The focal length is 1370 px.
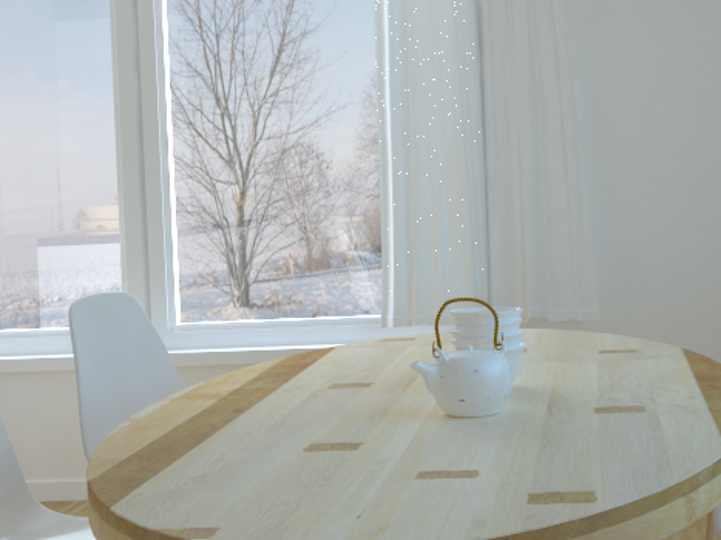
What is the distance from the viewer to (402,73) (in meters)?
4.97

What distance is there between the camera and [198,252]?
530 cm

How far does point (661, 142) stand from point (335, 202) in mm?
1238

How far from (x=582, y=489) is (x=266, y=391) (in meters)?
1.16

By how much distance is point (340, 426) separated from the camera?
248 cm

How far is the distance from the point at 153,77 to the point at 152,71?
24 millimetres

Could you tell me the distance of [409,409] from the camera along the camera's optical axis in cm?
261

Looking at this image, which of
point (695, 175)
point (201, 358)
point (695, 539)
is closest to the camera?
point (695, 539)

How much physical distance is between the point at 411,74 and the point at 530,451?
9.56 feet

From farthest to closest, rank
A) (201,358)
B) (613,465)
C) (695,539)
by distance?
(201,358), (695,539), (613,465)

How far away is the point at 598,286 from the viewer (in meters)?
4.95

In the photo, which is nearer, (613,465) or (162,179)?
(613,465)

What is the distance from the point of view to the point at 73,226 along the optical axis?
5371 millimetres

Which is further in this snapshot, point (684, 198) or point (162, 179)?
point (162, 179)

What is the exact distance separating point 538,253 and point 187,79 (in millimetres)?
1513

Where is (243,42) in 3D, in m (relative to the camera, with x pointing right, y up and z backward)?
(-0.45, 0.87, -5.20)

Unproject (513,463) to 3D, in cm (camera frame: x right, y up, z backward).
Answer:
(23, -29, -209)

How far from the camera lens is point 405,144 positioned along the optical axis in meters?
4.98

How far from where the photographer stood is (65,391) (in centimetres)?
533

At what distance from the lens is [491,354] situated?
98.6 inches

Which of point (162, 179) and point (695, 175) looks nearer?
point (695, 175)

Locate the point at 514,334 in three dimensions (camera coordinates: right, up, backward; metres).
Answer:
(0.31, -0.13, -2.75)

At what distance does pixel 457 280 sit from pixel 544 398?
2284mm
